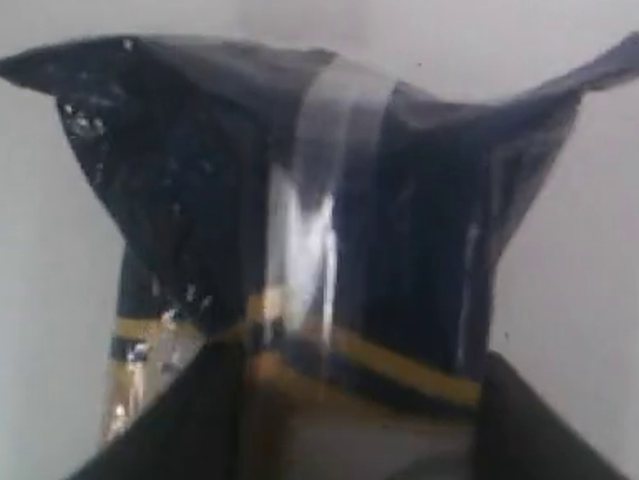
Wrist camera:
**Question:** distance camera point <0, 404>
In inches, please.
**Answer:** 6.4in.

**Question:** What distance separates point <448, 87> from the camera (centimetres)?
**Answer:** 15.6cm.

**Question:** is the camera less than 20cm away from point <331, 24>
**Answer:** Yes.

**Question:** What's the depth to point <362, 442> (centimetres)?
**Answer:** 10.3cm.

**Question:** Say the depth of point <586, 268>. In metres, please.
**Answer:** 0.156m.

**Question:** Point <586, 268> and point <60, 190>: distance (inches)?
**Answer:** 4.0in.

